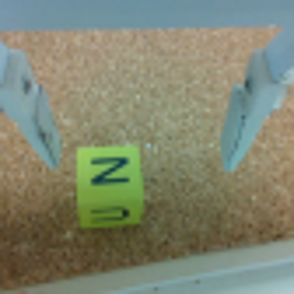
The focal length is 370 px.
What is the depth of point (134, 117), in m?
0.263
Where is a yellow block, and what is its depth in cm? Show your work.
Location: (110, 190)
Edges: (110, 148), (110, 225)
Apparent size = 225 - 148 = 77 px
Real size ≈ 4.4 cm
Depth = focal length · real size / apparent size = 370 · 4.4 / 77 = 21.1 cm
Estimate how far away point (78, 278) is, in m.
0.204
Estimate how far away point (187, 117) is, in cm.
26.6
